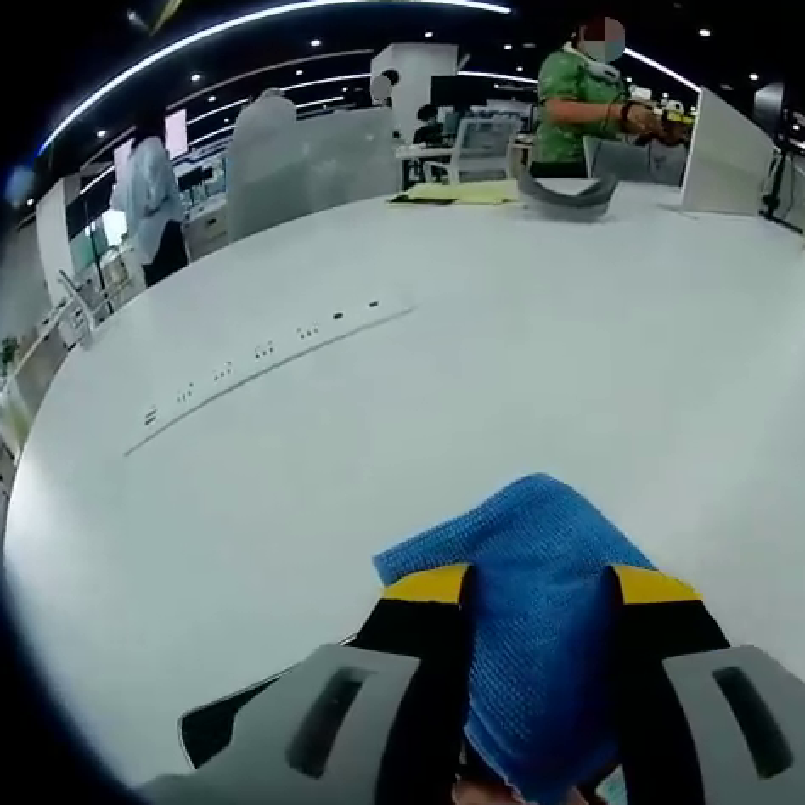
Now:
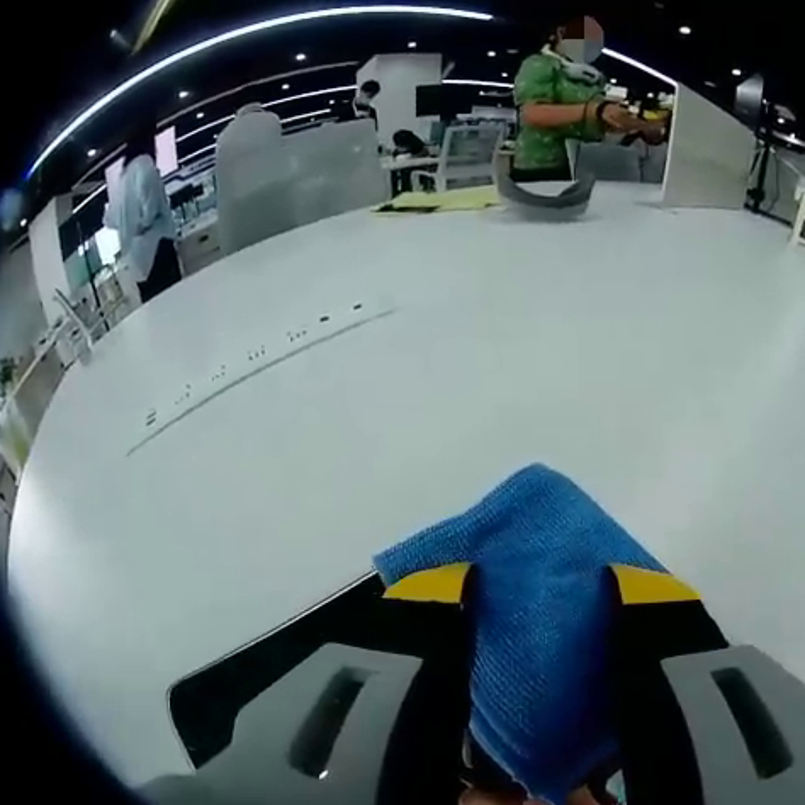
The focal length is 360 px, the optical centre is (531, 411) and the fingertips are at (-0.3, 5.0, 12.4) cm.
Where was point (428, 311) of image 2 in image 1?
[448, 313]
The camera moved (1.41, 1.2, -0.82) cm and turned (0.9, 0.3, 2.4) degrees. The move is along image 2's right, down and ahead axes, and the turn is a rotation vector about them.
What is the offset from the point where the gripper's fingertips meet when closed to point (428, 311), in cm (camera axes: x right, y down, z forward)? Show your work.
Match in image 1: (448, 313)
Lens distortion: too large to triangulate
Depth ~ 29.2 cm
Right of the camera ~ -8.8 cm
Down from the camera ~ -8.6 cm
From the fingertips = (right, down, depth) - fingertips = (-8.8, -8.6, 29.2) - (-0.3, 5.0, 12.4) = (-8.5, -13.6, 16.8) cm
If I closed now, would that point be between the fingertips? no
